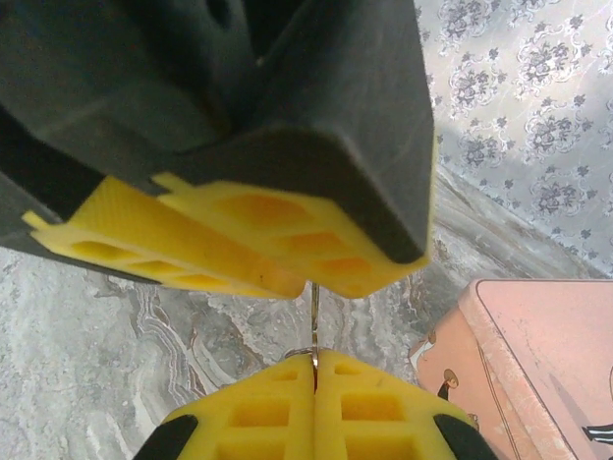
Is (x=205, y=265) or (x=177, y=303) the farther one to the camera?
(x=177, y=303)

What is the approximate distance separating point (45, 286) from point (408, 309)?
0.872 feet

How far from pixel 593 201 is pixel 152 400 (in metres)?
0.542

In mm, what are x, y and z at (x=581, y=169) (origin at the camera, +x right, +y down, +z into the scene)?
(347, -76, 476)

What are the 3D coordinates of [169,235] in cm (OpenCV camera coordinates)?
(-2.4, 0.1, 6.7)

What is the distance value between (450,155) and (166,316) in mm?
467

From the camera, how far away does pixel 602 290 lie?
0.280m

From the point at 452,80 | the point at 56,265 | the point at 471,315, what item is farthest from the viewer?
the point at 452,80

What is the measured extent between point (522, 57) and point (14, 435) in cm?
58.4

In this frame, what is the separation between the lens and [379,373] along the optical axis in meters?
0.079

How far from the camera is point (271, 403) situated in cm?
7.2

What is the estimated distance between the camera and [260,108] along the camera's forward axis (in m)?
0.033

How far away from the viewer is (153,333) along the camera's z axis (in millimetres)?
241

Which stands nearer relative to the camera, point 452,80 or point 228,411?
point 228,411

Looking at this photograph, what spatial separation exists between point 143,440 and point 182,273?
6.65 inches

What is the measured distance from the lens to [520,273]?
1.358 feet

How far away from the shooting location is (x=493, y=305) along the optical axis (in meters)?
0.231

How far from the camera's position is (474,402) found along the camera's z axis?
0.743ft

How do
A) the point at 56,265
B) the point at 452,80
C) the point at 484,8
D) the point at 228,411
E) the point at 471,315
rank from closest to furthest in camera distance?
1. the point at 228,411
2. the point at 471,315
3. the point at 56,265
4. the point at 484,8
5. the point at 452,80

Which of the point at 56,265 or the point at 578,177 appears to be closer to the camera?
the point at 56,265

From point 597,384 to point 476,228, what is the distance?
0.258 metres

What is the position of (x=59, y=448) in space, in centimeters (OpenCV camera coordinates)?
(-12.0, 10.6, 18.6)

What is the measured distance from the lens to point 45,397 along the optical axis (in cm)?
19.9
